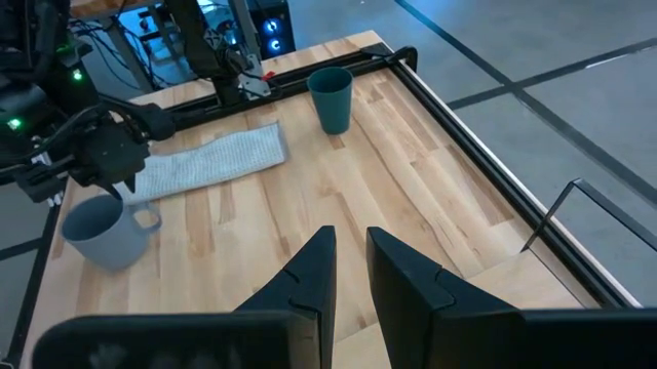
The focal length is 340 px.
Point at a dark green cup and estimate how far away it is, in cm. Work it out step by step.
Pixel: (332, 80)
Edge pixels: (330, 68), (330, 133)
Span in the image = 133 - 68 = 65 px
Actual span ≈ 12.1 cm
Distance = focal length × actual span / span in the image = 340 × 12.1 / 65 = 63.3 cm
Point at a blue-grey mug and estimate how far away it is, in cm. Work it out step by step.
Pixel: (101, 244)
Edge pixels: (78, 205), (145, 248)
Span in the image = √((145 - 78)² + (248 - 205)²) = 80 px
Actual span ≈ 11.3 cm
Distance = focal length × actual span / span in the image = 340 × 11.3 / 80 = 48.0 cm
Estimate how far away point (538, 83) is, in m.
1.980
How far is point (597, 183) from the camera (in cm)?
149.4
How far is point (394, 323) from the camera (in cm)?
8.2
